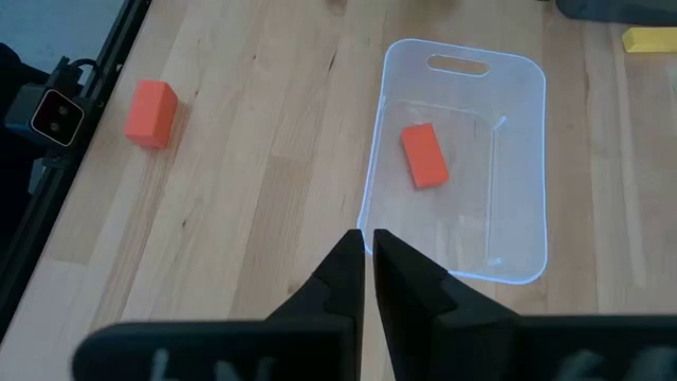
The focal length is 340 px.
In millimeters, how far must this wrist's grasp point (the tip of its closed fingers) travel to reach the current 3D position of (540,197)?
216

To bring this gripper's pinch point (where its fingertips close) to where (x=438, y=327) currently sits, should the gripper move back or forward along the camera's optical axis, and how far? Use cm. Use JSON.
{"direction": "back", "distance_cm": 5.1}

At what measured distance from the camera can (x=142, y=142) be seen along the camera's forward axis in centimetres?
34.3

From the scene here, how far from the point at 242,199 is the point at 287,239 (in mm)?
61

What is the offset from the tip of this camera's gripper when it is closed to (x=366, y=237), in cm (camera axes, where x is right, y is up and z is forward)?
(1.8, -2.5, 22.3)

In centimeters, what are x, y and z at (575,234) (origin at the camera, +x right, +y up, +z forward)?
(23.5, -4.2, 33.6)

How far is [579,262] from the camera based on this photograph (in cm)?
32.8

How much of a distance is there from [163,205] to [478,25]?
0.41m

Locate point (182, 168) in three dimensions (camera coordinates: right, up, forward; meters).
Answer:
(-0.158, 0.024, 0.351)

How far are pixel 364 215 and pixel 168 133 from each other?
0.22 metres

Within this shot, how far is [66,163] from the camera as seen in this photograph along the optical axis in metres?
0.34

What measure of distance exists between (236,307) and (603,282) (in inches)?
13.56

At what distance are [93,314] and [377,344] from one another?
257mm

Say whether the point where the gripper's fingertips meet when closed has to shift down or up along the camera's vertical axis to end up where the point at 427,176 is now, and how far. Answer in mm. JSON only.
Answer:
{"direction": "up", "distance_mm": 34}

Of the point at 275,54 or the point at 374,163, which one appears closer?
the point at 374,163

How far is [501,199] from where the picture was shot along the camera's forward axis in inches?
13.23

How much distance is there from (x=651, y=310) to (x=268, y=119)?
414 mm

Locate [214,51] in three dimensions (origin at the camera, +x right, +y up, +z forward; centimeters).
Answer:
(-14.2, 16.2, 39.6)

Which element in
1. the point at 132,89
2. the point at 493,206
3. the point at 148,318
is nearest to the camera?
the point at 148,318

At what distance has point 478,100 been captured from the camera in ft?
1.17

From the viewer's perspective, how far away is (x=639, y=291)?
0.32 meters

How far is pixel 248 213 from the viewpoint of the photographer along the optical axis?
1.109 ft

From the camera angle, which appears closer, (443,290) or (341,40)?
(443,290)

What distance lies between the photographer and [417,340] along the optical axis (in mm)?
69

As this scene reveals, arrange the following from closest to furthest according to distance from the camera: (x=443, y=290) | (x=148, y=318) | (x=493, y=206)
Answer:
(x=443, y=290) → (x=148, y=318) → (x=493, y=206)

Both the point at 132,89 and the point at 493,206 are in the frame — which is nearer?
the point at 493,206

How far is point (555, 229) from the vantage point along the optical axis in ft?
1.11
